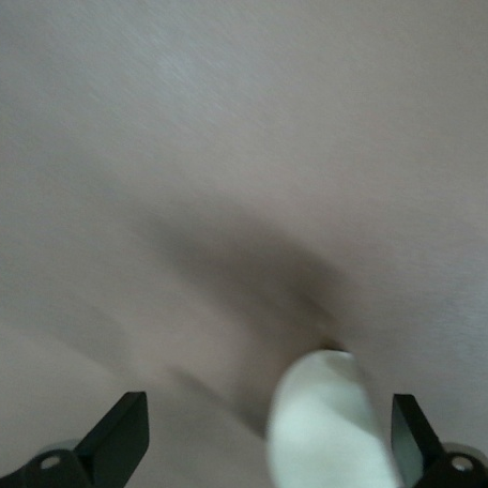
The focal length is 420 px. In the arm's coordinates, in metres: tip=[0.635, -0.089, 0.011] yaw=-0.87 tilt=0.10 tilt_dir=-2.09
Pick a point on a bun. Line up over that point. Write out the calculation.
Bun: pixel (326, 433)
Where the gripper would land: (269, 418)
Offset right in the image ≈ 0.021 m
Offset up in the image ≈ 0.005 m, after correcting for the viewing angle (in raw pixels, the point is below the landing spot)
Image right, in the arm's axes = (cos(yaw), sin(yaw)) = (cos(-0.87), sin(-0.87)) = (0.645, -0.764)
Image up, in the arm's axes = (-sin(yaw), cos(yaw)) = (0.764, 0.645)
Move = offset right × image right + offset up × image up = 0.021 × (0.645, -0.764) + 0.005 × (0.764, 0.645) = (0.017, -0.013) m
New position = tip + move = (0.635, -0.089) + (0.017, -0.013) = (0.652, -0.102) m
Distance to move = √(0.017² + (-0.013)²) = 0.021 m
Lined up before the move (within 0.02 m)? 0.021 ≥ 0.02, so no
